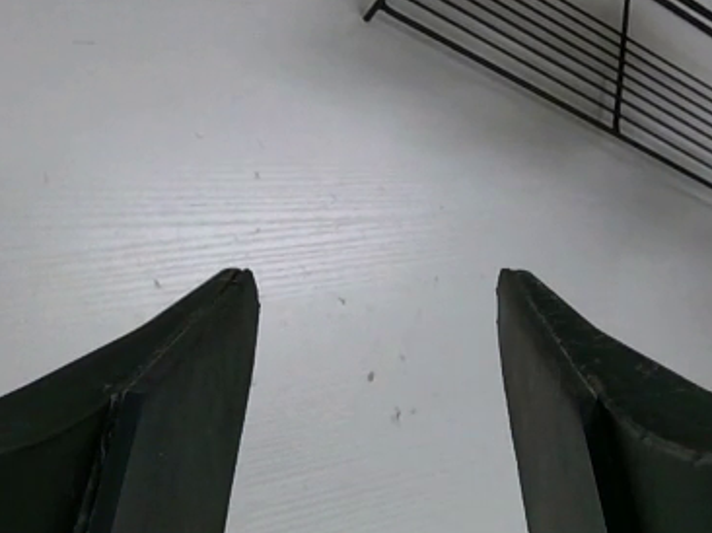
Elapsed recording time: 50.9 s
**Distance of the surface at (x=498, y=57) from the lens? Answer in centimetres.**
56.9

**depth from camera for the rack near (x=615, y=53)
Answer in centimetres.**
63.0

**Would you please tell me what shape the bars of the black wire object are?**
The bars are thin, straight and rod-like.

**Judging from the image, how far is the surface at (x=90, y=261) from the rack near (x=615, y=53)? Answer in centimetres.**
46.3

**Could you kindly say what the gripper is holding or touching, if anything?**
Nothing; the gripper is empty.

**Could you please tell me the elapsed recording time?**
The elapsed recording time is 50.9 s.

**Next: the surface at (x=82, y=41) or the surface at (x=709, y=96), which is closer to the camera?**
surface at (x=82, y=41)

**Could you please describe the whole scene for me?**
The view looks down on a pale, whitish surface with faint grain lines and a few small dark specks. Two dark gripper fingers reach in from the lower left and lower right. Part of a black wire rack is visible in the upper right corner.

